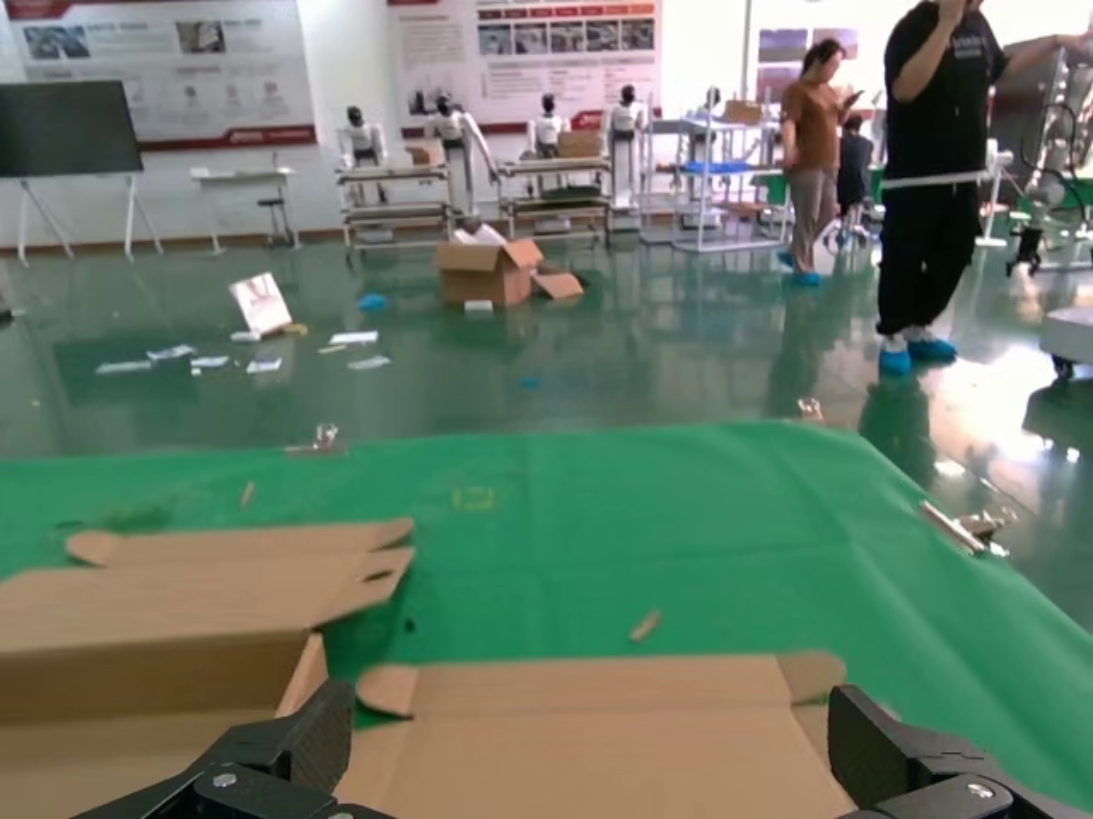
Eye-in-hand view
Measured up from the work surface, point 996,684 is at 0 millimeters.
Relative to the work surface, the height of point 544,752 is 16 millimeters.
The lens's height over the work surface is 335 millimeters.
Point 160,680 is 29 millimeters above the work surface.
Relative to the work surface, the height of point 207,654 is 45 millimeters.
